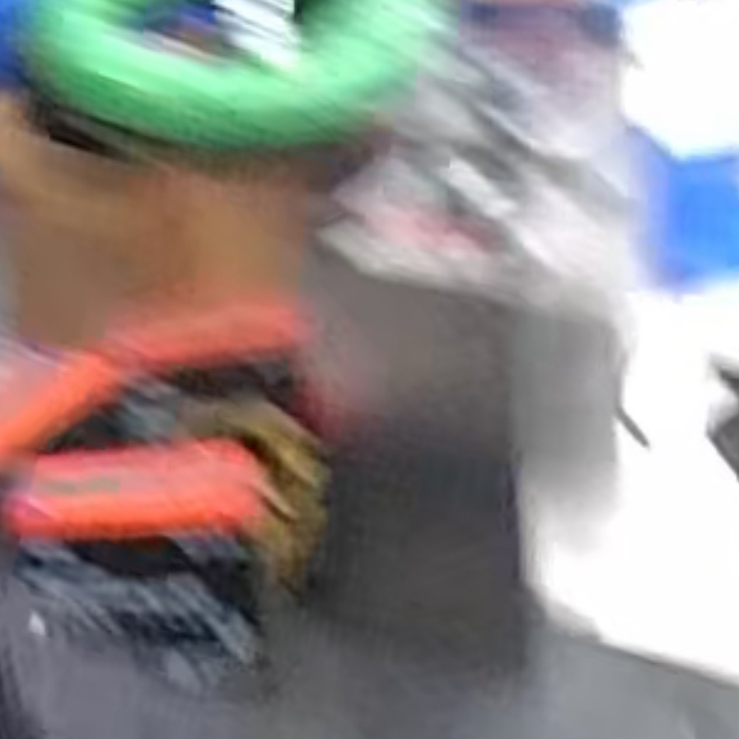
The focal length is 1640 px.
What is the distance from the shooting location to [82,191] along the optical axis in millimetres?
1567

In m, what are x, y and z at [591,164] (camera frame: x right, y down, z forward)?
(0.174, -0.160, 1.274)

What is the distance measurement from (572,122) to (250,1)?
35.0cm

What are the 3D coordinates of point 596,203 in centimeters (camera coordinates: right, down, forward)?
(17.8, -13.0, 127.9)

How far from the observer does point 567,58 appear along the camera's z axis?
4.692 feet

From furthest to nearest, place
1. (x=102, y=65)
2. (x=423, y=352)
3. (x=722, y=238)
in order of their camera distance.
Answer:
(x=722, y=238) → (x=102, y=65) → (x=423, y=352)

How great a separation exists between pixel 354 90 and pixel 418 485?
34.8 cm

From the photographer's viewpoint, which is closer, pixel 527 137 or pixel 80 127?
pixel 527 137

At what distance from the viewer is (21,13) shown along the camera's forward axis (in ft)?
5.09

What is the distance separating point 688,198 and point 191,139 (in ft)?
1.66

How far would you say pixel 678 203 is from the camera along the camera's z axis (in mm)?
1634

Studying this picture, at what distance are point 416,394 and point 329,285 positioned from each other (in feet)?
0.39

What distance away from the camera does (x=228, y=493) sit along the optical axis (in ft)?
4.53

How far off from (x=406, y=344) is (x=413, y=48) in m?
0.27

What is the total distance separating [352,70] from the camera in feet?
4.72

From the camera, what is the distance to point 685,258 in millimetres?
1674

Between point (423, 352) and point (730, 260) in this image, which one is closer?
point (423, 352)

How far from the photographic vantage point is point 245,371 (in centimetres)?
140.1

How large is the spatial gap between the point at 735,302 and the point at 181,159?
0.56m

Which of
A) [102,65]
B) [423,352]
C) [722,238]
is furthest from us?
[722,238]

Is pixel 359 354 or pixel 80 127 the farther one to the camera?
pixel 80 127

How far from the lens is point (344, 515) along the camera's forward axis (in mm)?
1370

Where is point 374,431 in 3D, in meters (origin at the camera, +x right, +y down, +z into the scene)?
(0.004, 0.051, 1.383)
